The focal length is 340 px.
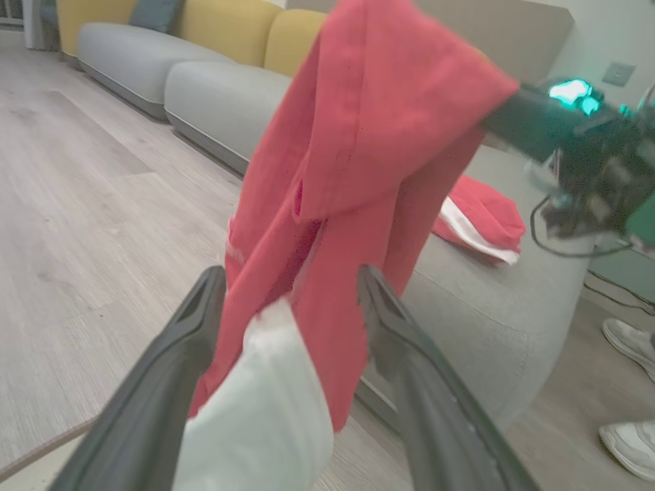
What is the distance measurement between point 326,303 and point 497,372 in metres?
0.383

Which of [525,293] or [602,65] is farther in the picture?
[602,65]

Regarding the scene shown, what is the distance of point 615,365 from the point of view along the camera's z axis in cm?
100.0

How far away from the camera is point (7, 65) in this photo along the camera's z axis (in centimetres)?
204.8

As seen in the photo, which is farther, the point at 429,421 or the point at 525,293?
the point at 525,293

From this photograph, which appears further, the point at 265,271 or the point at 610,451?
the point at 610,451

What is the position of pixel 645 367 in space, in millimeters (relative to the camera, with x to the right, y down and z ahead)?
(942, 362, 1024)

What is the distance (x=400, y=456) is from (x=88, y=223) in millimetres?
1007

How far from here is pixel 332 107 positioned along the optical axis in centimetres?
14.6

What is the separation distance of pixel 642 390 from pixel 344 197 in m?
1.225

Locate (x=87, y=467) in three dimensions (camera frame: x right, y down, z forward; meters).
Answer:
(-0.039, 0.036, 0.050)

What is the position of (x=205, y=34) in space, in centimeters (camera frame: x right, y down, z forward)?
(-83.8, -145.5, 215.0)

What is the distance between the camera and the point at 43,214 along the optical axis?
903mm

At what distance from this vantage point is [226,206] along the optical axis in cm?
120.5

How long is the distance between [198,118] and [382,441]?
144.7 cm

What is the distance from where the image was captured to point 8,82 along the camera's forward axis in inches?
70.34

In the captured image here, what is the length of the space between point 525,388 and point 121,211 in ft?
3.696

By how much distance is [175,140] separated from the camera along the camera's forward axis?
160.5 centimetres

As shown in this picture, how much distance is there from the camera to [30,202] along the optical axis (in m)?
0.927

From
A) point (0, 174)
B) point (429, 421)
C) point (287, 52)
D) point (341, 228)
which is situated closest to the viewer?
point (429, 421)

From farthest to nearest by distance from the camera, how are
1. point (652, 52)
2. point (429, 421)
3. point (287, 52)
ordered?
point (287, 52), point (652, 52), point (429, 421)

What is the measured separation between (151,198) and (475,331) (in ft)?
3.569

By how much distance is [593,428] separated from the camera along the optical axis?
79.1cm
